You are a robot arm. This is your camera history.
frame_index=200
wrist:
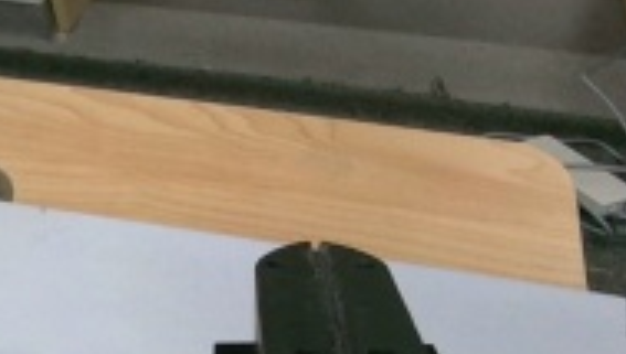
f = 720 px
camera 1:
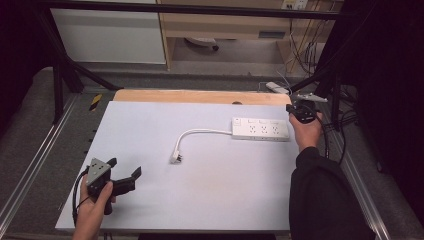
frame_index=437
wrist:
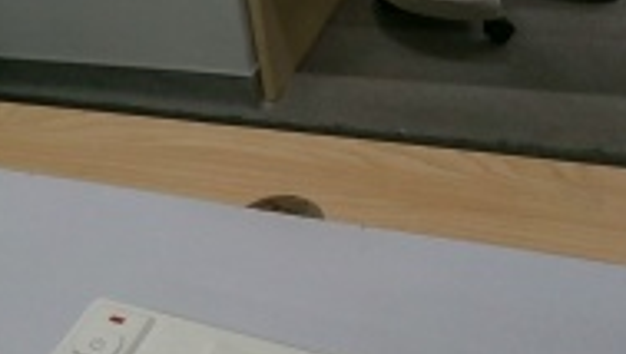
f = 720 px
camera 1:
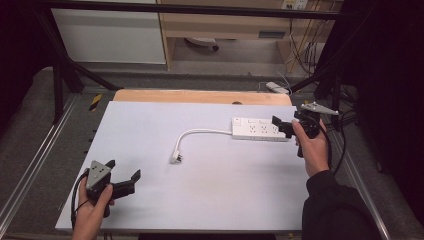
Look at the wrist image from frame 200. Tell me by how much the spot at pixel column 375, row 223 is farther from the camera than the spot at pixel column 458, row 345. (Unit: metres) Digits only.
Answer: 0.067
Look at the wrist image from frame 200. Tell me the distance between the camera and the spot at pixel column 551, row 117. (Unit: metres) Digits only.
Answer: 1.365
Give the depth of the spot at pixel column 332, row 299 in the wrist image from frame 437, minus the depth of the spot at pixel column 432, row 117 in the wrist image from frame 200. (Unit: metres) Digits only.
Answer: -1.043
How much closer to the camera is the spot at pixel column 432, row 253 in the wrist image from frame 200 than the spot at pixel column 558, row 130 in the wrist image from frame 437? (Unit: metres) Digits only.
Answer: 1.214
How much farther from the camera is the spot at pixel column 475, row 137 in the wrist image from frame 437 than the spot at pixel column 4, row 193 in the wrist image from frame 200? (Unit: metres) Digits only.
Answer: 1.212
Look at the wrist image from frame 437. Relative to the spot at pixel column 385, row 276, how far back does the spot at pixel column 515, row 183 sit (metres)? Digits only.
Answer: 0.076
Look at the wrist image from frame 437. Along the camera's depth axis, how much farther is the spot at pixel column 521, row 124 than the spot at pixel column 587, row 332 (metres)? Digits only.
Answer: 1.240
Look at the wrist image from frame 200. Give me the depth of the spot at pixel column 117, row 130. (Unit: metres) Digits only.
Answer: 0.322
